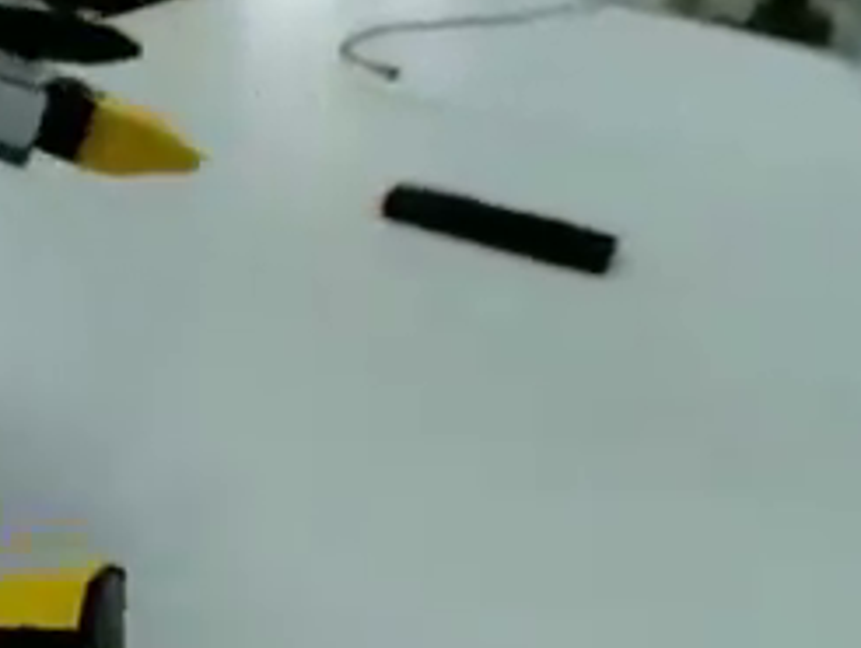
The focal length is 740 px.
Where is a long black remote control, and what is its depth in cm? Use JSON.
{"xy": [572, 246], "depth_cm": 44.2}
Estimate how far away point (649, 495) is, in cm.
29.0
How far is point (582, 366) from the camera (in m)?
0.361
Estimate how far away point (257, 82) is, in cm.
67.4
